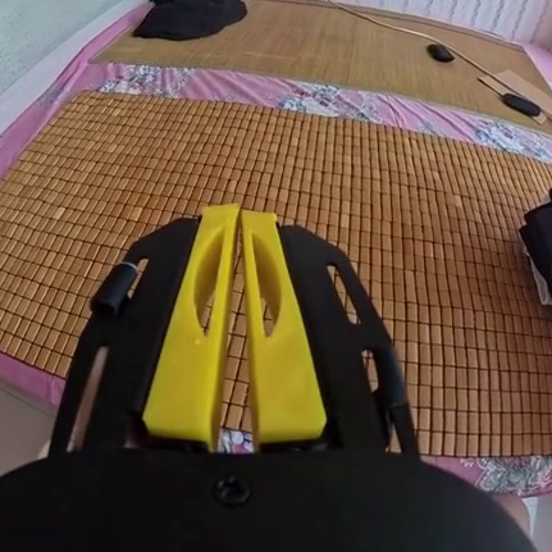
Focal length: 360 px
1. In this picture, how far from the camera is pixel (287, 121)? Give it in cm.
Looks like 120.0 centimetres.
2. If I'm looking through this camera, how far away is pixel (404, 108)? Give it in cm.
About 130.3 centimetres from the camera.
3. Depth reading at the bamboo mat @ (293, 206)? Give it in cm. If something is missing from the image, reply "not visible".
Close to 100.6 centimetres.
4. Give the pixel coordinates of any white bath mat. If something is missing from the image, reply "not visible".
not visible
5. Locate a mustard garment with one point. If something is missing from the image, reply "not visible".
not visible
